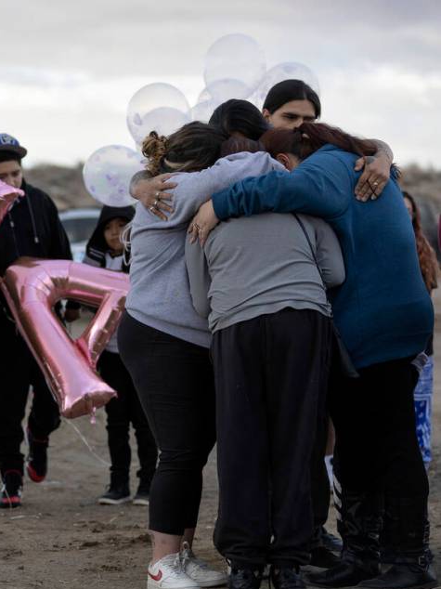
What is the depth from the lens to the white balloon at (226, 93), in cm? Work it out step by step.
Opposite edges: (200, 102), (251, 88)
Actual size across the line of sight ≈ 30.4 cm
Size in pixels = sqrt((251 - 200)^2 + (102 - 88)^2) = 53 px
Focal length ≈ 2630 px
Distance from the camera = focal length * actual size / size in pixels = 2630 * 30.4 / 53 = 1508.5 cm
